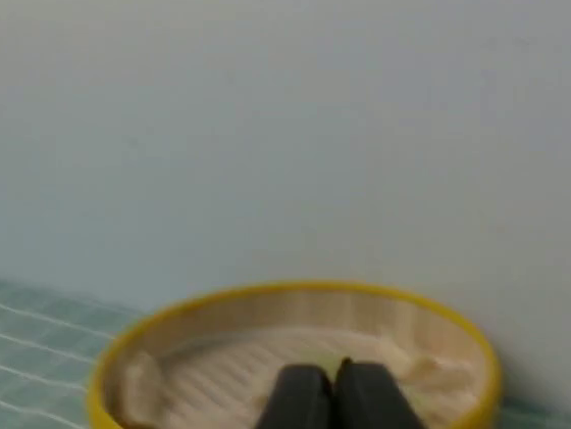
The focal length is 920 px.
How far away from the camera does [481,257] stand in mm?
655

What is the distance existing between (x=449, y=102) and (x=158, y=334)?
10.51 inches

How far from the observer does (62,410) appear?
0.706 m

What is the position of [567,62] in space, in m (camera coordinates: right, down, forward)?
(0.179, -0.096, 0.583)

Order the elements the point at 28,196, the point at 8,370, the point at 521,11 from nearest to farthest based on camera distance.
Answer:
the point at 521,11, the point at 8,370, the point at 28,196

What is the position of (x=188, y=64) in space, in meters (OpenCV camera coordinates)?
(-0.078, -0.120, 0.740)

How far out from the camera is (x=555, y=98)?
1.949ft

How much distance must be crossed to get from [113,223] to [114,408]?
0.262m

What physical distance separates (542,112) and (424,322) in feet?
0.586

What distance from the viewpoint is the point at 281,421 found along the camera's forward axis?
9.8 centimetres

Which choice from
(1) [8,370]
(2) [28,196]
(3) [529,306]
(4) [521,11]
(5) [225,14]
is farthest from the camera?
(2) [28,196]

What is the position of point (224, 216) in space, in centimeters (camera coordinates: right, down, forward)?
(-5.0, 0.1, 76.4)

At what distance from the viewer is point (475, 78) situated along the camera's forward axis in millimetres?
618

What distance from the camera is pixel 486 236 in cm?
64.8

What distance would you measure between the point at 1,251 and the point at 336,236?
1.272 feet

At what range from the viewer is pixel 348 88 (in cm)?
67.0

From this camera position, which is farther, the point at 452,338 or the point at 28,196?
the point at 28,196

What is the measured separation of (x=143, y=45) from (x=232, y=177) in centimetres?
13.2

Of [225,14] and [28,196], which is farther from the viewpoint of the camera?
[28,196]

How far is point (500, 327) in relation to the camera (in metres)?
0.664

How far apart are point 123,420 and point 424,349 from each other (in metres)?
0.221

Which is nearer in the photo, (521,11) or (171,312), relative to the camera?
(521,11)

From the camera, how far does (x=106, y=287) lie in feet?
2.825
